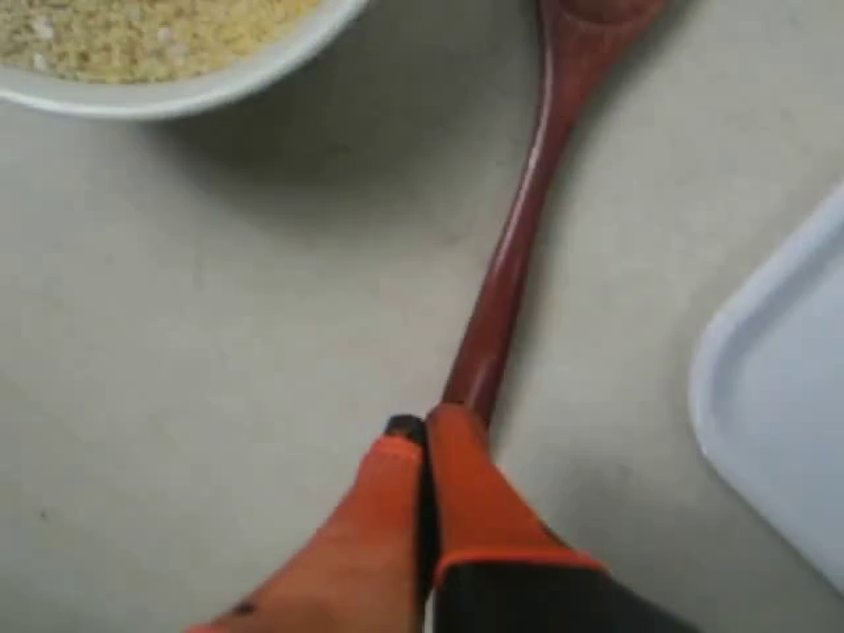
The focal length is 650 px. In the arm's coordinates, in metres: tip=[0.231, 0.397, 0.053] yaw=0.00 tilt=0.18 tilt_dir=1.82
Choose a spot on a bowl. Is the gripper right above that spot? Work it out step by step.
Bowl: at (168, 99)
Where the gripper would land: (432, 367)
Gap right in the image ≈ -0.050 m
Gap up in the image ≈ 0.067 m
Image right, in the arm's axes = (cos(yaw), sin(yaw)) = (cos(0.00), sin(0.00)) = (1.000, 0.000)
Image up, in the arm's axes = (-sin(yaw), cos(yaw)) = (0.000, 1.000)
Move = gap right * image right + gap up * image up = -0.050 * (1.000, 0.000) + 0.067 * (0.000, 1.000) = (-0.050, 0.067) m
New position = tip + move = (0.231, 0.397) + (-0.050, 0.067) = (0.181, 0.464) m
Distance to move = sqrt((-0.050)^2 + 0.067^2) = 0.084 m
Lined up (within 0.02 m)? 0.084 >= 0.02, so no
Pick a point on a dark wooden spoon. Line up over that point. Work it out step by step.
Dark wooden spoon: at (587, 33)
Where the gripper would land: (432, 367)
Gap right in the image ≈ 0.036 m
Gap up in the image ≈ 0.089 m
Image right, in the arm's axes = (cos(yaw), sin(yaw)) = (cos(0.00), sin(0.00)) = (1.000, 0.000)
Image up, in the arm's axes = (-sin(yaw), cos(yaw)) = (0.000, 1.000)
Move = gap right * image right + gap up * image up = 0.036 * (1.000, 0.000) + 0.089 * (0.000, 1.000) = (0.036, 0.089) m
New position = tip + move = (0.231, 0.397) + (0.036, 0.089) = (0.267, 0.486) m
Distance to move = sqrt(0.036^2 + 0.089^2) = 0.096 m
Lined up already (within 0.02 m)? 0.096 >= 0.02, so no
